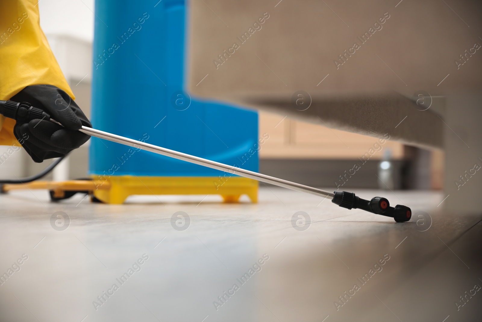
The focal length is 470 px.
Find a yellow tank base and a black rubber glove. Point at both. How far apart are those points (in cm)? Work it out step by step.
Yellow tank base: pixel (177, 186), depth ≈ 96.6 cm
Black rubber glove: pixel (47, 130), depth ≈ 68.9 cm
Difference in the image plane ≈ 18.0 cm
Depth difference = 96.6 - 68.9 = 27.7 cm
Distance = √(difference in the image plane² + depth difference²) = √(18.0² + 27.7²) = 33.0 cm
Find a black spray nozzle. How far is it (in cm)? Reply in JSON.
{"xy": [372, 205], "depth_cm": 70.4}
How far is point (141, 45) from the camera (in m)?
0.944
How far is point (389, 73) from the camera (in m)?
0.513
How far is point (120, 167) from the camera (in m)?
0.947
